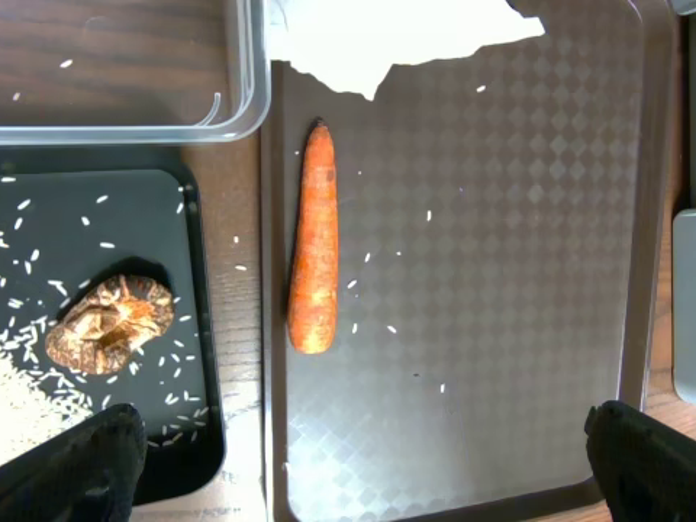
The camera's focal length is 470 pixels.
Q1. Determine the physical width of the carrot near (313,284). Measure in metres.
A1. 0.025 m.

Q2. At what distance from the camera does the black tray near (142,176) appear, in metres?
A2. 0.262 m.

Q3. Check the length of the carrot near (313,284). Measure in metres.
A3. 0.137 m.

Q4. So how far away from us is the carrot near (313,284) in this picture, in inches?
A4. 10.9 in.

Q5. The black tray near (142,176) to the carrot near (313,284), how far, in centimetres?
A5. 11.3 cm.

